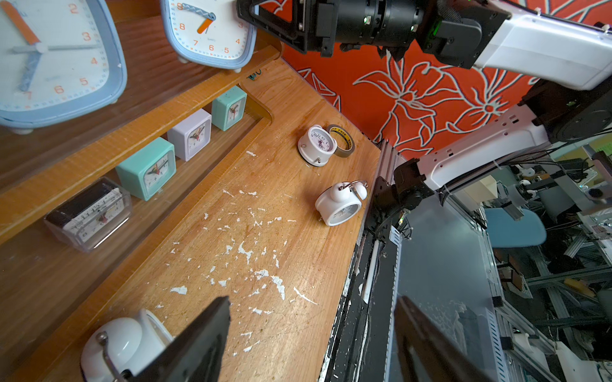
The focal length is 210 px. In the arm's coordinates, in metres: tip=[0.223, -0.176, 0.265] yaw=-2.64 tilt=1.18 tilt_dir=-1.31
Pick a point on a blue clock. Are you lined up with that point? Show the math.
Blue clock: pixel (211, 38)
Going straight down, the gripper lands at: (211, 338)
Gap right in the image ~ -0.098 m
Gap up in the image ~ 0.250 m
Image right, in the arm's axes = (cos(yaw), sin(yaw)) = (cos(-2.64), sin(-2.64)) = (-0.877, -0.481)
Image up, in the arm's axes = (-sin(yaw), cos(yaw)) = (0.481, -0.877)
Move = gap right * image right + gap up * image up = -0.098 * (-0.877, -0.481) + 0.250 * (0.481, -0.877) = (0.206, -0.172) m
Goal = tip + move = (0.223, -0.176) + (0.206, -0.172) = (0.429, -0.348) m
Length of the move = sqrt(0.206**2 + (-0.172)**2) = 0.268 m
Lined up (within 0.02 m)? 0.268 >= 0.02, so no
